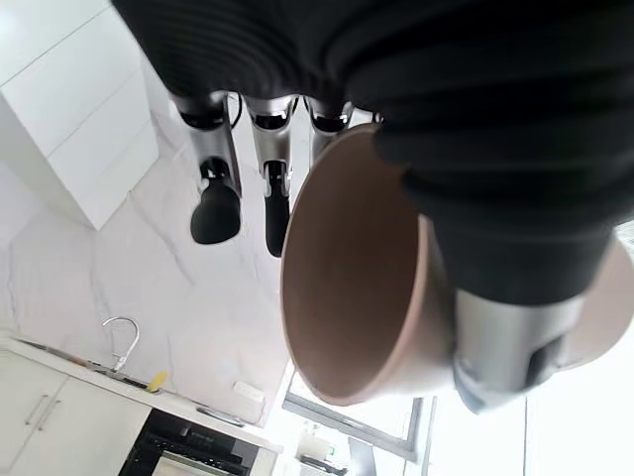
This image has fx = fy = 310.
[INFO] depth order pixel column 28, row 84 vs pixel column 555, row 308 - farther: Pixel column 28, row 84
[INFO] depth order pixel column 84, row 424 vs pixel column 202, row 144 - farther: Pixel column 84, row 424
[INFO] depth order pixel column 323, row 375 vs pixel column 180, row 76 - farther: Pixel column 323, row 375
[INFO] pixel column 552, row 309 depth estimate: 60mm
